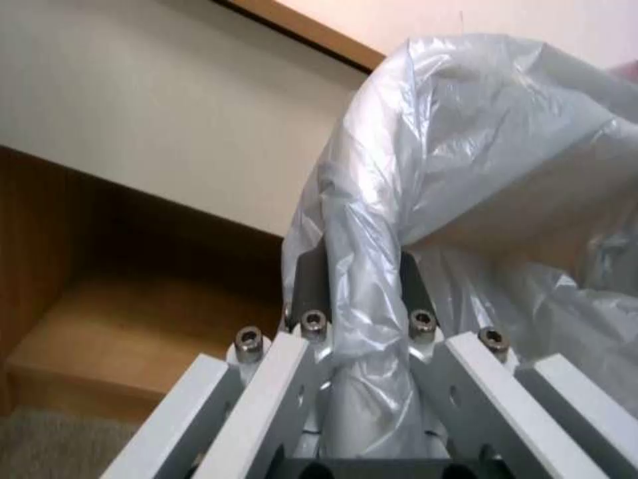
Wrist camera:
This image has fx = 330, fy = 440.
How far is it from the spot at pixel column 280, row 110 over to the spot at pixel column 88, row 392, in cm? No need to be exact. 36
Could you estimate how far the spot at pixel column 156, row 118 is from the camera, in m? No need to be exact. 0.29
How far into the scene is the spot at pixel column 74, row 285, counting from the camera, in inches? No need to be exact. 19
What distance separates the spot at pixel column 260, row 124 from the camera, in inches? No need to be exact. 12
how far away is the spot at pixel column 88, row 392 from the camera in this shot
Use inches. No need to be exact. 16
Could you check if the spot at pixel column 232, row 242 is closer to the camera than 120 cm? Yep.
